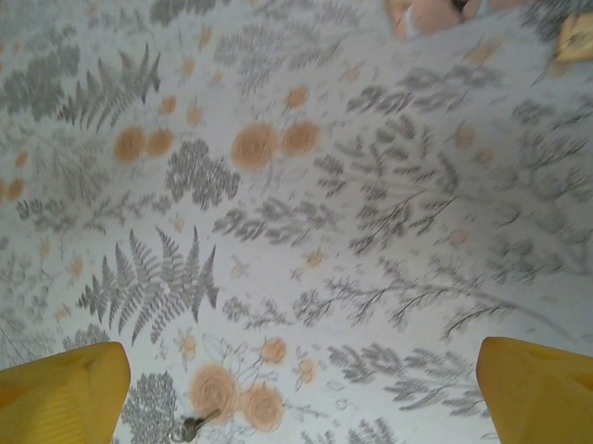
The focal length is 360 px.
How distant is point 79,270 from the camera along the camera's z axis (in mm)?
347

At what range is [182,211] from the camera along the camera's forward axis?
1.033 ft

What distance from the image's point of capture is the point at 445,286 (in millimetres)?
222

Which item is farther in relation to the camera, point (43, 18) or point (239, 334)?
point (43, 18)

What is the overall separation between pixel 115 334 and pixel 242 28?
30.3cm

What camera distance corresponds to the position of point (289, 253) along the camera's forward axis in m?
0.267

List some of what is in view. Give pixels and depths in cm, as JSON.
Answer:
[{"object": "key", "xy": [190, 427], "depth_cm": 26.3}]

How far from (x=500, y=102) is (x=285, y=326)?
0.209 metres

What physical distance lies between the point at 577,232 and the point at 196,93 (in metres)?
0.318

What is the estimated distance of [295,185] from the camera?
0.914 feet

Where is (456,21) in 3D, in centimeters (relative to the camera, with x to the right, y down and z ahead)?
(11.3, -14.3, 25.6)

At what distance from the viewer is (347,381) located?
9.04 inches

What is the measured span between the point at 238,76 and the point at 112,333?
0.254m

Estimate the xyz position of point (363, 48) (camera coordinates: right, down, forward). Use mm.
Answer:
(51, -137, 285)

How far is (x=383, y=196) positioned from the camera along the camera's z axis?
0.821 ft

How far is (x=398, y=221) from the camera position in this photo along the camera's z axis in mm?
242

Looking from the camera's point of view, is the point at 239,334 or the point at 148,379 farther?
the point at 148,379

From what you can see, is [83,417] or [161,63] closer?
[83,417]
